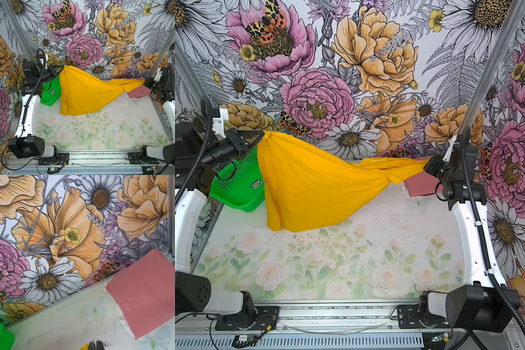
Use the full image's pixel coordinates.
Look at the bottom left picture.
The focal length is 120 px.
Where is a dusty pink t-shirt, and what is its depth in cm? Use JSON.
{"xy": [150, 295], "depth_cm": 39.5}
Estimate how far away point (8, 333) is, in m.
0.620
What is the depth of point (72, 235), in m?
0.429
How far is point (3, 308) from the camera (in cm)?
65.7
